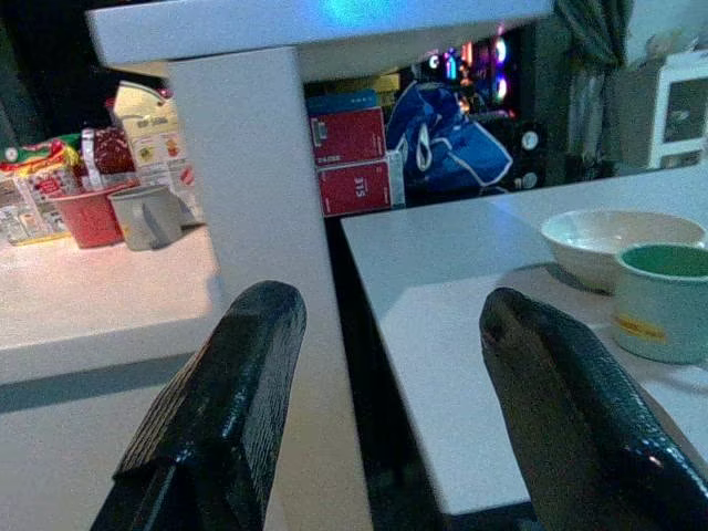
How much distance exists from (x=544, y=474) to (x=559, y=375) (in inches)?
0.72

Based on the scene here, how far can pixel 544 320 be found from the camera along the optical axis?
0.08m

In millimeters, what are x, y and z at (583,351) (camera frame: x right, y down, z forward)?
(35, 14, 71)

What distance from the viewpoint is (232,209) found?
37.7 centimetres

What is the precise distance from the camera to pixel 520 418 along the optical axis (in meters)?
0.09

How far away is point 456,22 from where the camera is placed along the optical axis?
1.160ft

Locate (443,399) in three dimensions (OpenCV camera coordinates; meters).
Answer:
(0.071, 0.113, 0.377)

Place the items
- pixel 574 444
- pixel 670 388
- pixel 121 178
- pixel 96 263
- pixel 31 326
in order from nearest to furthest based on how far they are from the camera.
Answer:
pixel 574 444 → pixel 670 388 → pixel 31 326 → pixel 96 263 → pixel 121 178

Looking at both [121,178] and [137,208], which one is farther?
[121,178]

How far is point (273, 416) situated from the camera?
76mm

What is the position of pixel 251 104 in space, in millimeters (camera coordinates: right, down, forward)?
(-82, -124, 348)

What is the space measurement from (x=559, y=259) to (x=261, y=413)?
0.50m

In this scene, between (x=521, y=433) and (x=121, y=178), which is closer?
(x=521, y=433)

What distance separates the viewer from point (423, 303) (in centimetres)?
53.2

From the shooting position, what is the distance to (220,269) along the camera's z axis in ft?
1.30

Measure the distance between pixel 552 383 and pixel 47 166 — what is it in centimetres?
91.7

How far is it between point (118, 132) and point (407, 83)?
59.8 centimetres

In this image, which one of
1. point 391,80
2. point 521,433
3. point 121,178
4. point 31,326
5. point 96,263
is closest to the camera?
point 521,433

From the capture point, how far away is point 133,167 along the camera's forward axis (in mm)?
757

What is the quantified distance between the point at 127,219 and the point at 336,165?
0.40 m

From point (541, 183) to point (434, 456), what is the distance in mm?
1084

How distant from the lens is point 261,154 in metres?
0.36
